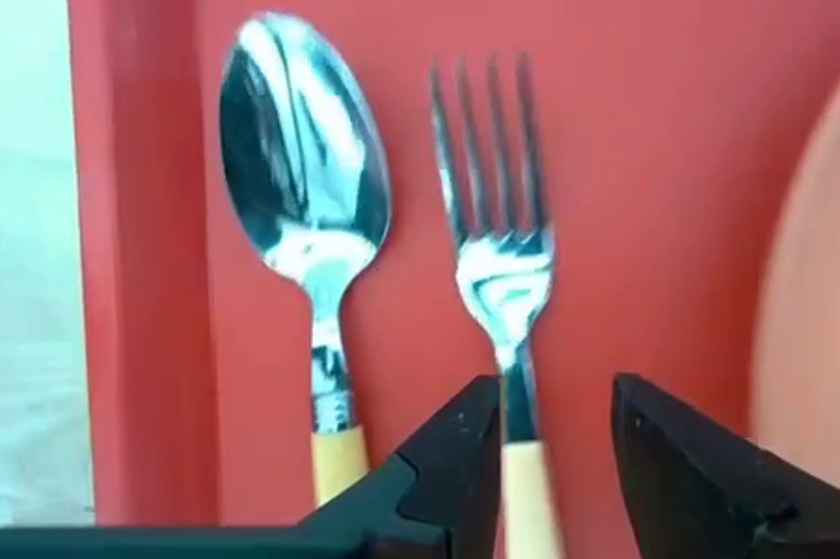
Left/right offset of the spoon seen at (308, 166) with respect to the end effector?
That's 6 cm to the left.
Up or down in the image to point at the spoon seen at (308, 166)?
Up from the camera's view.
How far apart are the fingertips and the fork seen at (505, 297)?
The fingertips are 6 cm from the fork seen at (505, 297).
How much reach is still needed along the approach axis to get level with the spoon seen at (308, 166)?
Looks like 6 cm.
